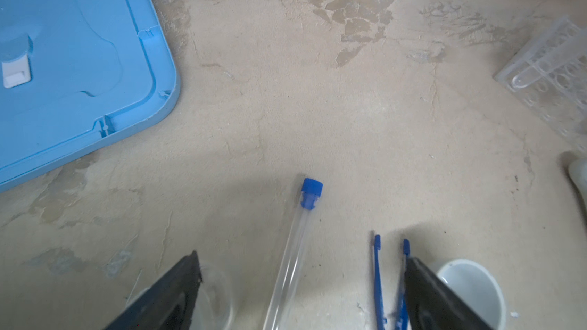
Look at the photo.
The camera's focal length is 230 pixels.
<question>Compute the up-down displacement of the white mortar at x=474, y=287 from the gripper's pointing axis in the tool frame. Answer in mm.</question>
<answer>down: 61 millimeters</answer>
<question>How far in front of the end effector tip, along its axis, is the white mortar at x=474, y=287 in mm?</question>
<answer>32 millimeters</answer>
<question>Is the white mortar at x=474, y=287 found on the right side of the jaws from the camera's view? Answer yes or no.</question>
<answer>yes</answer>
